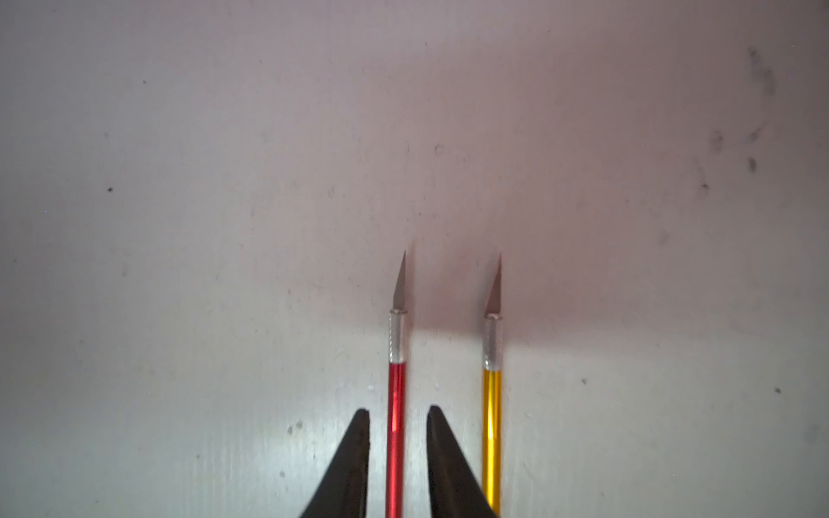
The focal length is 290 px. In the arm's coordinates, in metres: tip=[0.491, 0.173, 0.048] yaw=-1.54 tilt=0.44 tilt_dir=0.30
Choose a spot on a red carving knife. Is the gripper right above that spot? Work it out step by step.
Red carving knife: pixel (396, 404)
Going straight down, the gripper lands at: (411, 377)
Gap right in the image ≈ -0.007 m
Gap up in the image ≈ -0.012 m
Image right, in the arm's axes = (cos(yaw), sin(yaw)) = (cos(-1.54), sin(-1.54)) = (0.031, -1.000)
Image up, in the arm's axes = (-sin(yaw), cos(yaw)) = (1.000, 0.031)
Move = gap right × image right + gap up × image up = -0.007 × (0.031, -1.000) + (-0.012) × (1.000, 0.031) = (-0.012, 0.007) m
New position = tip + move = (0.491, 0.173) + (-0.012, 0.007) = (0.479, 0.180) m
Distance to move = √((-0.012)² + 0.007²) = 0.014 m
Lined up (within 0.02 m)? 0.014 < 0.02, so yes
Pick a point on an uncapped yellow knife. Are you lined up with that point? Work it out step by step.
Uncapped yellow knife: pixel (493, 417)
Going straight down, the gripper lands at: (411, 377)
Gap right in the image ≈ 0.036 m
Gap up in the image ≈ -0.014 m
Image right, in the arm's axes = (cos(yaw), sin(yaw)) = (cos(-1.54), sin(-1.54)) = (0.031, -1.000)
Image up, in the arm's axes = (-sin(yaw), cos(yaw)) = (1.000, 0.031)
Move = gap right × image right + gap up × image up = 0.036 × (0.031, -1.000) + (-0.014) × (1.000, 0.031) = (-0.013, -0.036) m
New position = tip + move = (0.491, 0.173) + (-0.013, -0.036) = (0.478, 0.137) m
Distance to move = √((-0.013)² + (-0.036)²) = 0.038 m
Lined up (within 0.02 m)? 0.038 ≥ 0.02, so no
